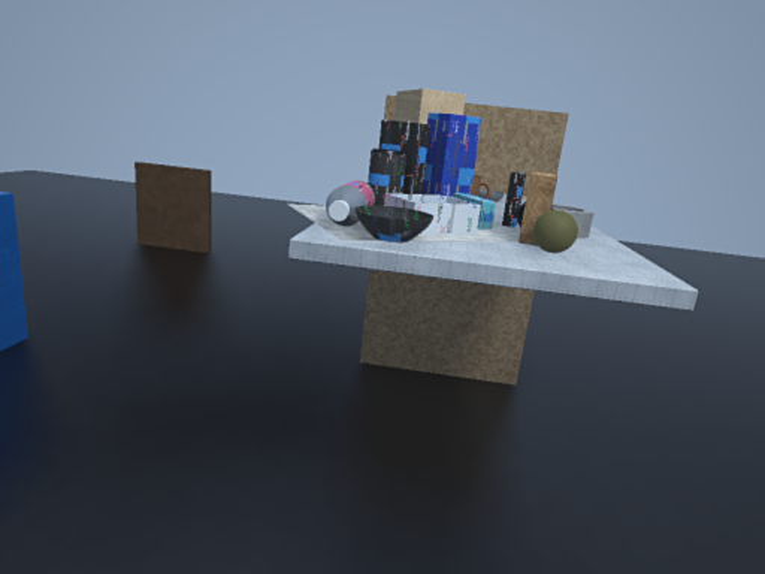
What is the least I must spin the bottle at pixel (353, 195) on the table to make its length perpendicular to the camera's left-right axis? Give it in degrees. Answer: 5°
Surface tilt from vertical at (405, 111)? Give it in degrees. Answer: 0°
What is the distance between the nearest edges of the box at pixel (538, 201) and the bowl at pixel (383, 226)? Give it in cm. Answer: 16.5 cm
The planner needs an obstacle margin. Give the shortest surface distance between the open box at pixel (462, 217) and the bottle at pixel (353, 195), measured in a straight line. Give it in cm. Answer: 2.1 cm
